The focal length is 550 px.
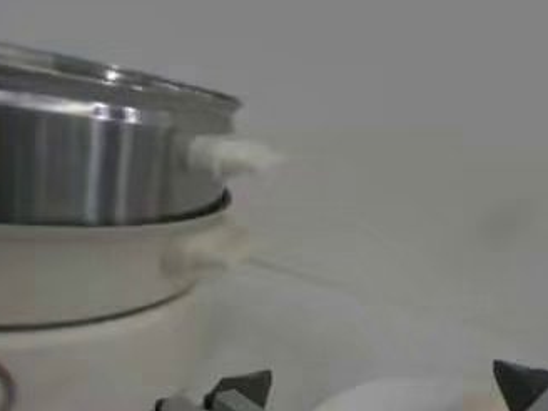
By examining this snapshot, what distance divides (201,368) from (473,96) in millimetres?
418

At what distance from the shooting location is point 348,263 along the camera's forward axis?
67.6 cm

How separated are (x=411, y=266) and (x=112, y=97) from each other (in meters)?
0.456

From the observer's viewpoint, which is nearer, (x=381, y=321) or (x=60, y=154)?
(x=60, y=154)

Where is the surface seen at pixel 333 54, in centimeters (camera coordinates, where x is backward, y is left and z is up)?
(-67.2, -7.3, 18.0)

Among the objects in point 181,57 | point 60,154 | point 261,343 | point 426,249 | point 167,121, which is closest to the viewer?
point 60,154

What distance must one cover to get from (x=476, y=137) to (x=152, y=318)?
0.439 meters

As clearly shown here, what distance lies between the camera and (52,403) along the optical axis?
0.973 feet

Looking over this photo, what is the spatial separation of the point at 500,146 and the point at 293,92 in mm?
257

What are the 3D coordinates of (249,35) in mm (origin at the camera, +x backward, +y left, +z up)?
(-705, 27, 207)

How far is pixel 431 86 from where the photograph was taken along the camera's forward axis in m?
0.632

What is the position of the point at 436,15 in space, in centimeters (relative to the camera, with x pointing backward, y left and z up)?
(-63.0, -18.8, 21.8)

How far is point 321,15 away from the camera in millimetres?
675

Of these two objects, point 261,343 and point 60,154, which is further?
point 261,343

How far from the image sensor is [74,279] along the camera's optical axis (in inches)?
11.49

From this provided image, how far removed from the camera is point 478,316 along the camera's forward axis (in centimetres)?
62.8

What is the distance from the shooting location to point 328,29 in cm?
67.3

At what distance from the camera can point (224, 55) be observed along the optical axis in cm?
71.7

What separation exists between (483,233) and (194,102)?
422 millimetres

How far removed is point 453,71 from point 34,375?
52.4cm

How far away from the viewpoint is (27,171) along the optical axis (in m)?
0.269

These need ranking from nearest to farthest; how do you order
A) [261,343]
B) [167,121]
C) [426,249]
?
[167,121] < [261,343] < [426,249]
